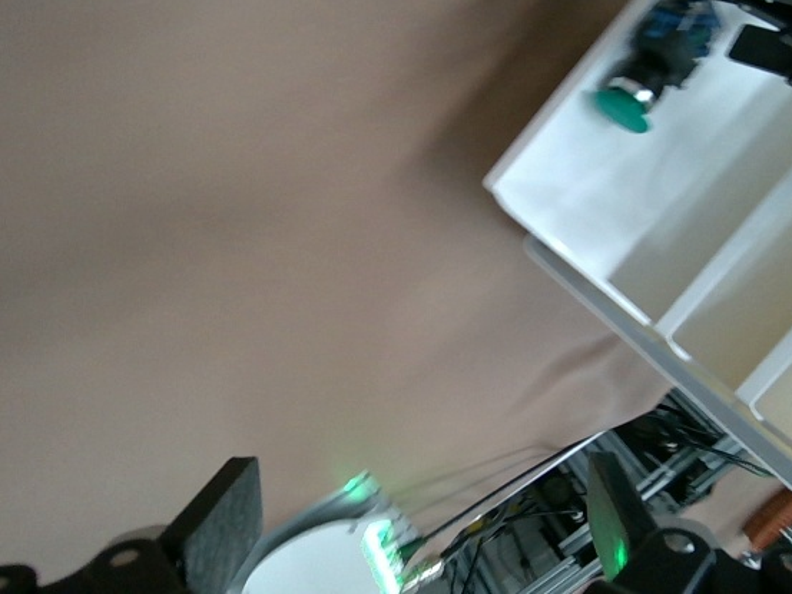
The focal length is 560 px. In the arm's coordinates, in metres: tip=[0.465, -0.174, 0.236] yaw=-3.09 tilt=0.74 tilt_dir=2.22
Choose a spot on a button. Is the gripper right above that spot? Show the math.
Button: at (652, 57)
Going straight down, the gripper lands at: (258, 141)
Error right in the picture: about 0.227 m
Error up in the picture: about 0.032 m
Picture right, in the arm's axes = (cos(yaw), sin(yaw)) = (cos(-3.09), sin(-3.09)) = (-0.999, -0.052)
Picture up, in the arm's axes = (-sin(yaw), cos(yaw)) = (0.052, -0.999)
Move = error right * picture right + error up * picture up = 0.227 * (-0.999, -0.052) + 0.032 * (0.052, -0.999) = (-0.225, -0.044) m
Goal = tip + move = (0.465, -0.174) + (-0.225, -0.044) = (0.240, -0.218) m
Distance to move = sqrt((-0.225)^2 + (-0.044)^2) = 0.229 m
Lined up (within 0.02 m)? 0.229 >= 0.02, so no
